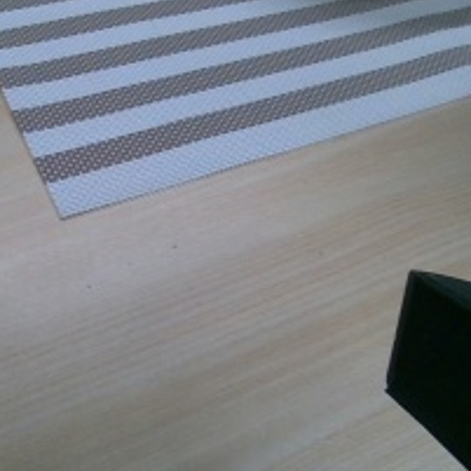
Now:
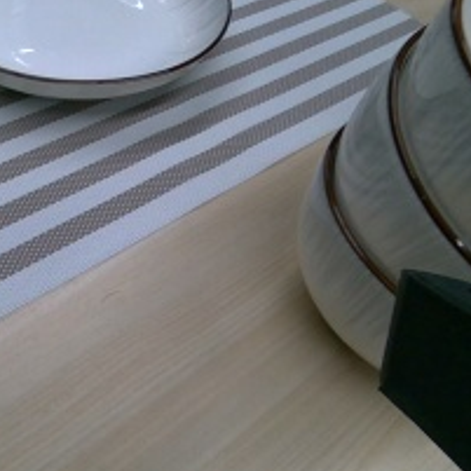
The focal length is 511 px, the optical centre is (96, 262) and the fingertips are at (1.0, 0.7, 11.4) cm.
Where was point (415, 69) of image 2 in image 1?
out of view
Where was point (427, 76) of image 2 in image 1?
out of view
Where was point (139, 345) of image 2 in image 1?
[420, 211]
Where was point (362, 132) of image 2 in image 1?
out of view
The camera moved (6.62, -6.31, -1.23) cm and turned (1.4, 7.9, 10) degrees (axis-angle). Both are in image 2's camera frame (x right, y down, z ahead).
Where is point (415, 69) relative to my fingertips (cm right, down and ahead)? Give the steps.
Match in image 1: out of view, so can't triangulate
Estimated depth: about 13.6 cm
Right of the camera = (x - centre x) * depth / focal length = (415 - 96) * 13.6 / 511 = 8.5 cm
Down from the camera = (y - centre y) * depth / focal length = (69 - 262) * 13.6 / 511 = -5.1 cm
From the fingertips = (right, down, depth) - fingertips = (8.5, -5.1, 13.6) - (1.0, 0.7, 11.4) = (7.5, -5.8, 2.2) cm
If I closed now, would that point be between the fingertips? no
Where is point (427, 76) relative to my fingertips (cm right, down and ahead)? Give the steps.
Match in image 1: out of view, so can't triangulate
Estimated depth: about 12.9 cm
Right of the camera: about 8.5 cm
Down from the camera: about -4.8 cm
From the fingertips = (right, down, depth) - fingertips = (8.5, -4.8, 12.9) - (1.0, 0.7, 11.4) = (7.5, -5.5, 1.5) cm
If I closed now, would that point be between the fingertips? no
